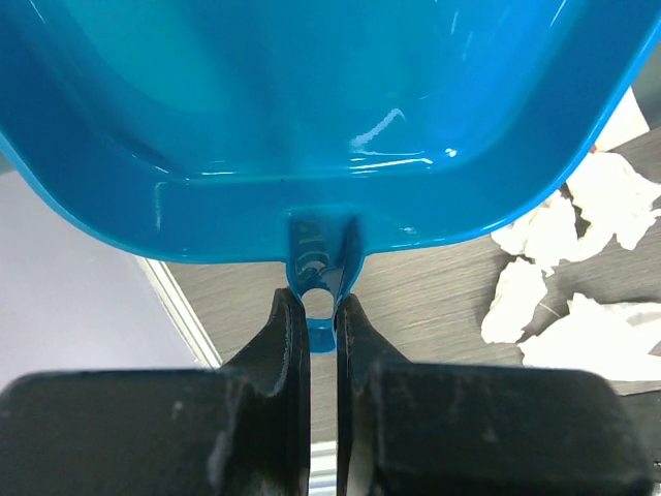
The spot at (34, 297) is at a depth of 329mm.
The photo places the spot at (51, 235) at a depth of 357mm.
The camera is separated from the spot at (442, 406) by 32mm.
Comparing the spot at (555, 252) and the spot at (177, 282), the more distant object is the spot at (177, 282).
